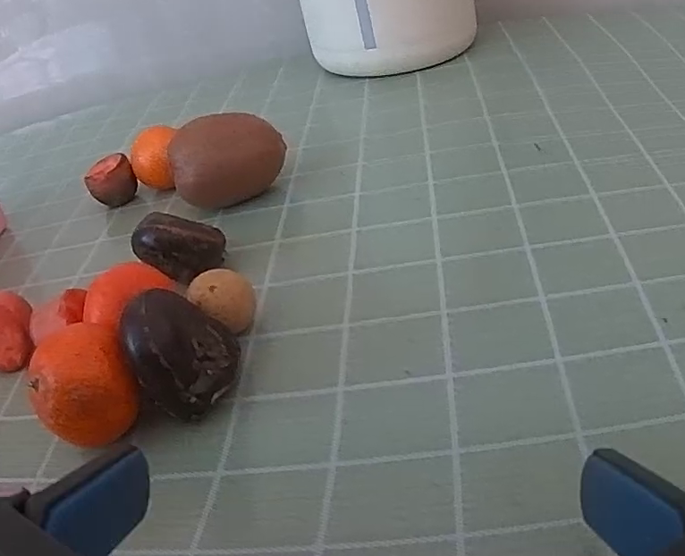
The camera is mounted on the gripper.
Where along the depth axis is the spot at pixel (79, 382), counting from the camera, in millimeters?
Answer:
205
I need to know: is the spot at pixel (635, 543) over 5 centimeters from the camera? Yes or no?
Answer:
Yes.
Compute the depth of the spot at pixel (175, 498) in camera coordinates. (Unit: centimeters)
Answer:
20
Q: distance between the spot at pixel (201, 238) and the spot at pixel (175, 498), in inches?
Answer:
5
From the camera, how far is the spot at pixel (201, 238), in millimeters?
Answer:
284
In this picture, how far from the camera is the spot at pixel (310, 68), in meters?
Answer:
0.52
